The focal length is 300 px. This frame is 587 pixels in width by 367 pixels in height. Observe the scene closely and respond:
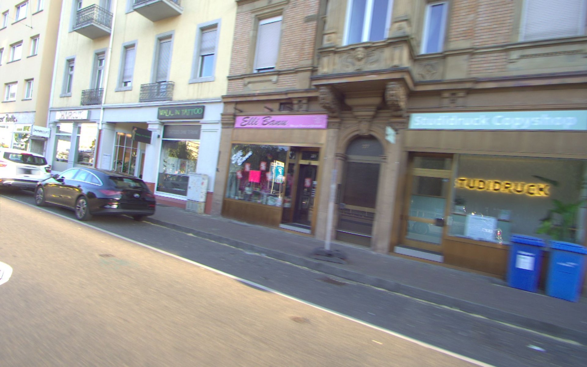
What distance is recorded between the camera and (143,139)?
13872mm

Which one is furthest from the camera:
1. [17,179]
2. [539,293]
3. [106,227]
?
[17,179]

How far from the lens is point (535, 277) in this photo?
6.12 metres

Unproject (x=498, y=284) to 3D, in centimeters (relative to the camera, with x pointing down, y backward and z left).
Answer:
(191, -648, -439)

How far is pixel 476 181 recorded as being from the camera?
1020cm

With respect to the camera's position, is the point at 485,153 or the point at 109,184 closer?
the point at 485,153

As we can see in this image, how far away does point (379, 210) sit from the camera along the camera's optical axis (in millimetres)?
8488

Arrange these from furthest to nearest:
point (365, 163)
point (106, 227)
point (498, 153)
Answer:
1. point (365, 163)
2. point (106, 227)
3. point (498, 153)

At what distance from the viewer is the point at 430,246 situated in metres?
8.29

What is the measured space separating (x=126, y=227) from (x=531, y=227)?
1203cm

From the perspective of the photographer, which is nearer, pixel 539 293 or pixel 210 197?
pixel 539 293

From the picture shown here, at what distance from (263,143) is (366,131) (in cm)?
367

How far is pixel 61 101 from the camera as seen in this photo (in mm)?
19346

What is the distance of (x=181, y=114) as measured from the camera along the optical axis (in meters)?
12.9

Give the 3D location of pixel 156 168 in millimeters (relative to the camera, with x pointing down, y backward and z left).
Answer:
(-1022, -14111, 6461)

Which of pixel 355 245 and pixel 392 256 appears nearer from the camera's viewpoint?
pixel 392 256

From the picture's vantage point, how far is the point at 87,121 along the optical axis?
57.1 feet

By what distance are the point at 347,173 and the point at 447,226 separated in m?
3.14

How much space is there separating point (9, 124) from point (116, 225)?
80.0ft

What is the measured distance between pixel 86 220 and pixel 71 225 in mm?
759

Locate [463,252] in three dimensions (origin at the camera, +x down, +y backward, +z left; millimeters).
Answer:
(1419, -7338, -4098)

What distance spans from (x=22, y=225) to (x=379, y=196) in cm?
865

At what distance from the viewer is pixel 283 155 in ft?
50.4
